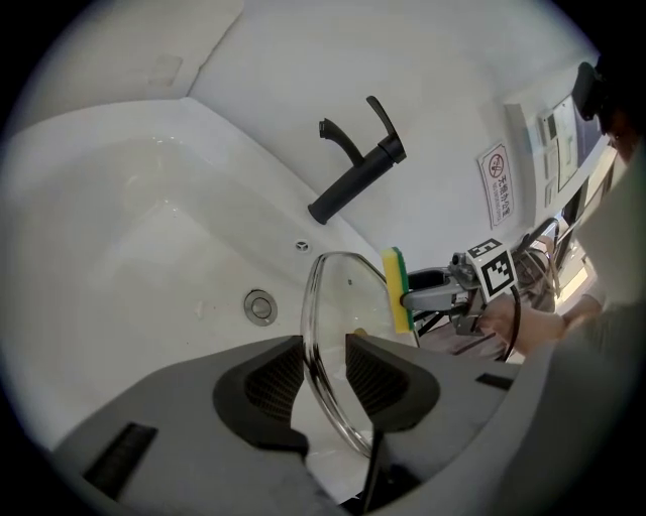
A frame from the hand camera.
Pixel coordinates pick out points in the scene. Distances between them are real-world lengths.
Give me the direct distance from pixel [380, 259] to pixel [432, 318]. Round it. Answer: around 14 inches
What's the depth to pixel [446, 291]? Round it. Answer: around 7 inches
What's the camera depth reading for pixel [384, 231]? Round it. Answer: around 15 inches
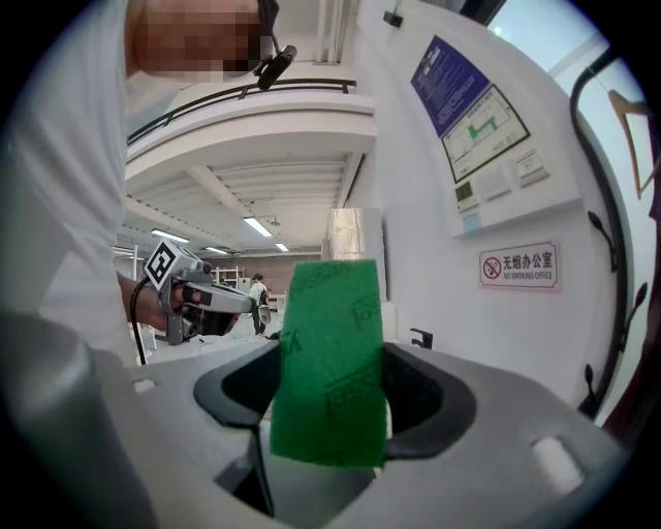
Give me the direct distance from pixel [366, 229] to pixel [397, 300]. Round it. Answer: around 21 inches
What's the depth to pixel [394, 241]? Round it. Answer: around 41 inches
What's the camera depth reading for pixel [366, 229]? Round it. Answer: around 44 inches
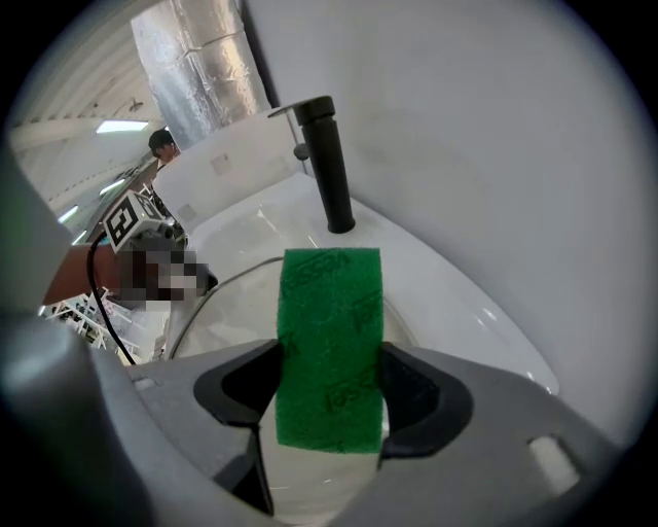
Give me the direct distance from pixel [392, 153] to pixel [291, 390]. Round it. Answer: around 10 inches
What's the depth to pixel [226, 197]? Round it. Answer: around 18 inches
What's the camera depth reading for pixel [291, 390]? Round it. Answer: around 3 inches
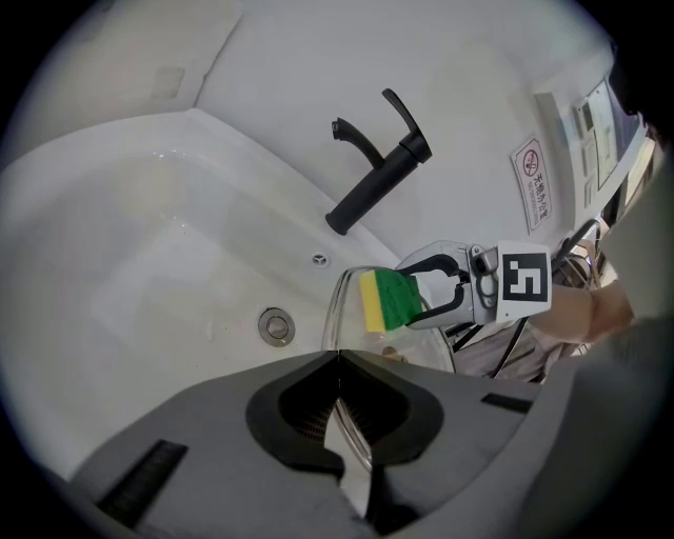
Give me the direct distance from pixel [216, 234] to pixel [414, 257]. Round it. Answer: around 12 inches
What's the depth to pixel [414, 257]? Round it. Answer: around 9 inches
What's the camera depth reading for pixel [216, 234]? Round it. Answer: around 8 inches
